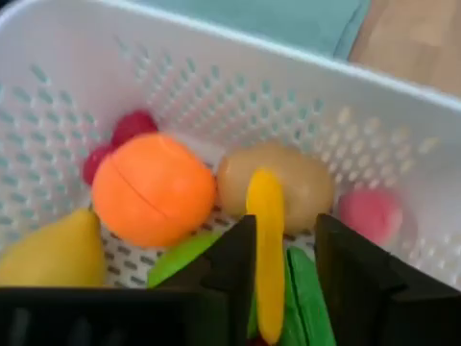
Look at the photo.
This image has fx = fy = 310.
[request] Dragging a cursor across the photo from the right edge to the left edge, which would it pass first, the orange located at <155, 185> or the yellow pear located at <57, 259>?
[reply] The orange
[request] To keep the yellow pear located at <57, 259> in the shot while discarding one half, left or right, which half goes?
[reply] Right
